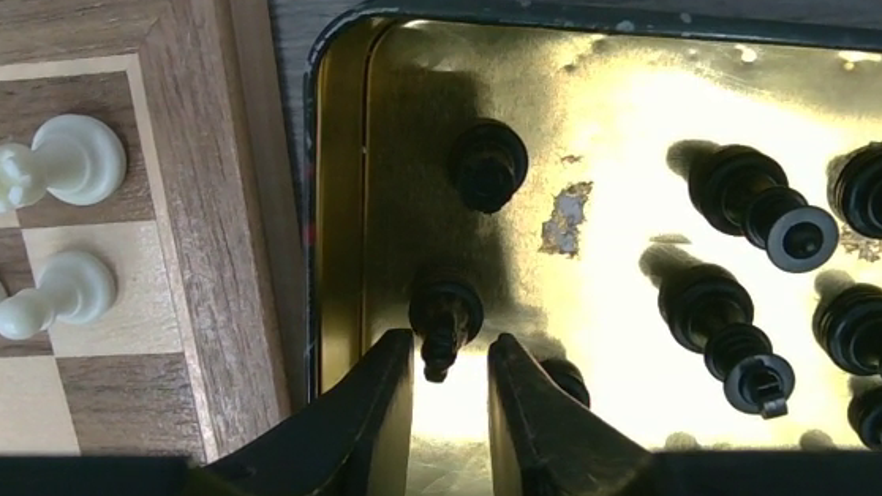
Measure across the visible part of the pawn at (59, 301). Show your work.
Physical span ~ 2.2 cm
Opposite edges: (18, 339), (101, 264)
Span in the image = sqrt((101 - 18)**2 + (339 - 264)**2) = 112 px
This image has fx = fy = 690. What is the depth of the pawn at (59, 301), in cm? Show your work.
Distance = focal length * physical span / span in the image = 690 * 2.2 / 112 = 13.6 cm
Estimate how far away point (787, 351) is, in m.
0.165
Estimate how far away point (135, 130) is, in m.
0.136
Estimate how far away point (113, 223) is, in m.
0.142
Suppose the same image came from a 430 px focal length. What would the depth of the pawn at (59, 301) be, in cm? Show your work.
Distance = focal length * physical span / span in the image = 430 * 2.2 / 112 = 8.4 cm
